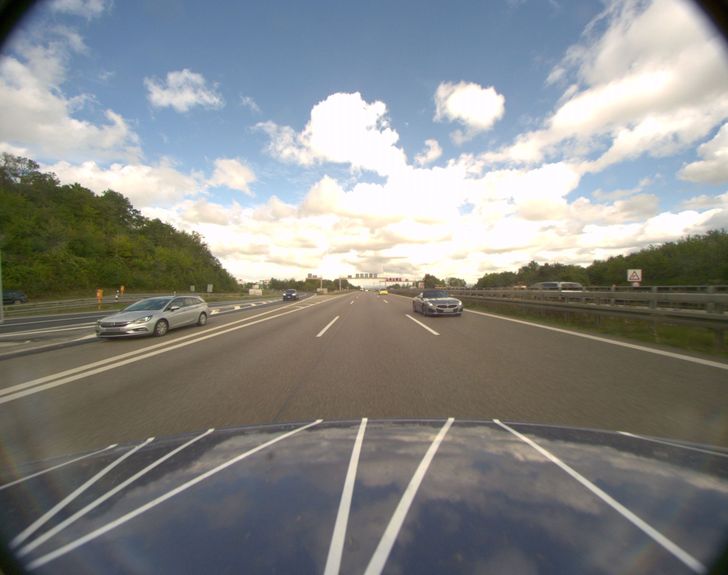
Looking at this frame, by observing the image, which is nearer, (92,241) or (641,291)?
(641,291)

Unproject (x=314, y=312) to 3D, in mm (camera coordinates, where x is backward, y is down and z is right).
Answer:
(-18521, 1570, -3680)

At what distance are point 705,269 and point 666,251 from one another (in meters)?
16.0

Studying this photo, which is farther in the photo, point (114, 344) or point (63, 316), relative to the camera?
point (63, 316)

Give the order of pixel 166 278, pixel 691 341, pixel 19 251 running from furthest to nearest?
pixel 166 278
pixel 19 251
pixel 691 341

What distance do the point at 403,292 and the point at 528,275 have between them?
157 ft

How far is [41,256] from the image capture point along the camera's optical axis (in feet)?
112

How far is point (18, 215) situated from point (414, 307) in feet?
184

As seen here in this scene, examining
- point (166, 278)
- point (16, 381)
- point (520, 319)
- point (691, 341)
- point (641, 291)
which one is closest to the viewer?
point (16, 381)

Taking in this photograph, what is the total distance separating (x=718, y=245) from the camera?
58296 mm

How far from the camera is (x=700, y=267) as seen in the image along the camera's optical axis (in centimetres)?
5769

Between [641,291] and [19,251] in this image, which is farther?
[19,251]

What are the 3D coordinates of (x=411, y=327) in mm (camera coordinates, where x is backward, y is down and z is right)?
(-10167, 1491, 1837)

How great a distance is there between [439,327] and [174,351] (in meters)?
8.83

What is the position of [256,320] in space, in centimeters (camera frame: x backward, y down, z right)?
(-1449, 169, -616)

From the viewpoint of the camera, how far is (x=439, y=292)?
2716 cm

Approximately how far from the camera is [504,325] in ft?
33.3

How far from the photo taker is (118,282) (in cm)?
4398

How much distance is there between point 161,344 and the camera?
8.47 meters

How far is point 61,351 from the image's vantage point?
318 inches

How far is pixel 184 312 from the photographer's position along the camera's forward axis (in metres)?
10.6

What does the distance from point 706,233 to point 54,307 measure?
120925 millimetres

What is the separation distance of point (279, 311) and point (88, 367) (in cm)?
1400
